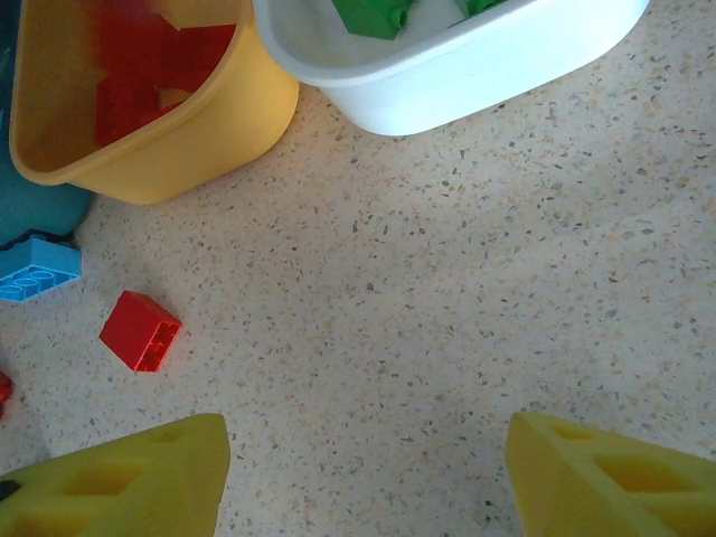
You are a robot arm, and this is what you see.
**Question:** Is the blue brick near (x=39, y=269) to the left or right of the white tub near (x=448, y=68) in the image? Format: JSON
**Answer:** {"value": "left"}

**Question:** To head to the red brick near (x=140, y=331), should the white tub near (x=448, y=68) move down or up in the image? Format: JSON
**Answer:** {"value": "down"}

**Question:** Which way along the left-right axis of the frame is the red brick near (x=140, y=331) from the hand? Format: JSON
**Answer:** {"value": "left"}

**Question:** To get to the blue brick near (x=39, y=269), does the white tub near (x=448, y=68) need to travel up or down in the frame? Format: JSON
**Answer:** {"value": "down"}

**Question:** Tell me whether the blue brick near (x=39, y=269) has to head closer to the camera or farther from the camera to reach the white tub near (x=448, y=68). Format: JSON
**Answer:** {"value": "closer"}

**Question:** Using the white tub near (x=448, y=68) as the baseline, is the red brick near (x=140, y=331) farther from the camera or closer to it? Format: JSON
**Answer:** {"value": "farther"}

